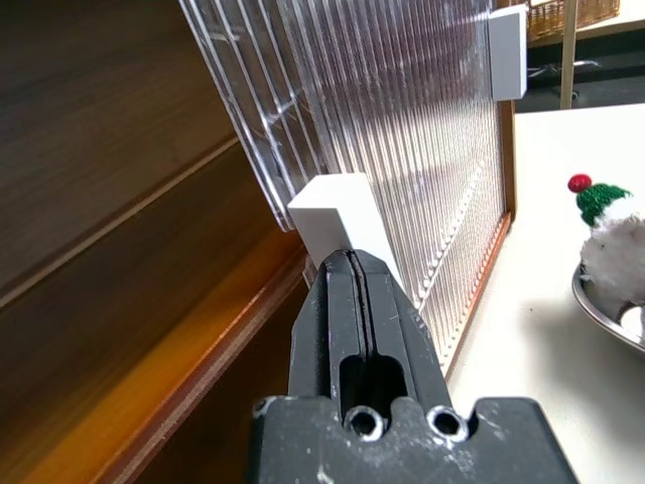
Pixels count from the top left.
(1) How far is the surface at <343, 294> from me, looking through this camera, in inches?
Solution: roughly 3.2 inches
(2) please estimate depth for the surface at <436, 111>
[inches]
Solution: roughly 7.5 inches
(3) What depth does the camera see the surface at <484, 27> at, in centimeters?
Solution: roughly 25.5 centimeters
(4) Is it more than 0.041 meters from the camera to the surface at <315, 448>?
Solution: yes
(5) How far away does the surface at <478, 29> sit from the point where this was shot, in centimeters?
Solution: roughly 24.2 centimeters
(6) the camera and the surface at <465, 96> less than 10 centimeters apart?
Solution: no
